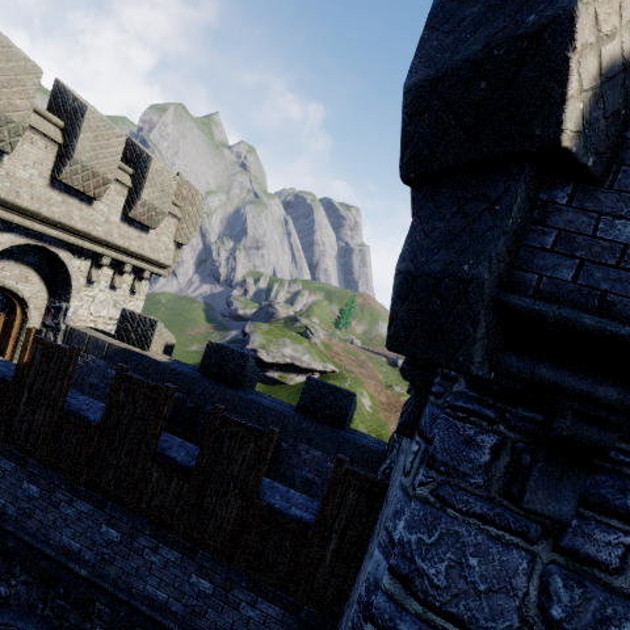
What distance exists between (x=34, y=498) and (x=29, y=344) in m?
2.87

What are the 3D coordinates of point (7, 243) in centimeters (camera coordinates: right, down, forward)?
(-725, -164, 970)

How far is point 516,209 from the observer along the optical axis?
9.12ft

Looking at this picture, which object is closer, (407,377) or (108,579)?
(407,377)

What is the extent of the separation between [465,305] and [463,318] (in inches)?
3.4

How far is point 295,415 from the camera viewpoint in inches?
403

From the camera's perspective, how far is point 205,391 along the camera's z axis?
419 inches

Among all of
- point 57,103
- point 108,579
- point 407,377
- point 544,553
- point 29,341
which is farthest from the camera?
point 57,103

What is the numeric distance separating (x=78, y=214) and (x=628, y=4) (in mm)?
11503

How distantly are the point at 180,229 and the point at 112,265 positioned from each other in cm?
288

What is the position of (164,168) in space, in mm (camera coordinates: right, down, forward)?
(-4533, -4314, 12810)

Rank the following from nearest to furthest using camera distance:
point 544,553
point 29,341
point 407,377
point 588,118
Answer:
point 588,118 → point 544,553 → point 407,377 → point 29,341

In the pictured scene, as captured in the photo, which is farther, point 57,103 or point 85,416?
point 57,103

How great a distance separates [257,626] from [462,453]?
204 inches

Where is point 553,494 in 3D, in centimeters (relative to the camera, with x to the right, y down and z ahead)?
(165, 126, 291)

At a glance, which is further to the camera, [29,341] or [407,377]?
[29,341]

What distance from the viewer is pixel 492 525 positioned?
3.11 meters

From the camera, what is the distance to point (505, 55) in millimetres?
2775

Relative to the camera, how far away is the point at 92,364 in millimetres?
11533

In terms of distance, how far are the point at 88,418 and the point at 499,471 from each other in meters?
6.90

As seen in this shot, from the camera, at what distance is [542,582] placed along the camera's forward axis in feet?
9.80

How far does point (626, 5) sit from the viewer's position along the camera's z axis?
261cm

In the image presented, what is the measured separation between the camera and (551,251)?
280 cm
